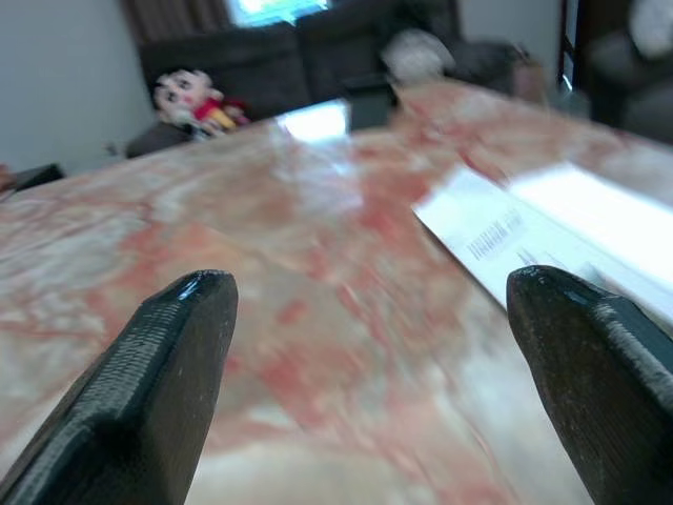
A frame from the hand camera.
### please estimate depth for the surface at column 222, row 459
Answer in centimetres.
around 20.7 cm

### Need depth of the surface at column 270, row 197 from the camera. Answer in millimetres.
around 486 mm

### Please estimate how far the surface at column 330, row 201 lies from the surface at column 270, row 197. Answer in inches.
around 3.3 in

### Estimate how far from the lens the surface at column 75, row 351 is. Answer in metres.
around 0.312 m

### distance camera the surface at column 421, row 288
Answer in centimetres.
around 28.5 cm

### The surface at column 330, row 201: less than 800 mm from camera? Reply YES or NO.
YES

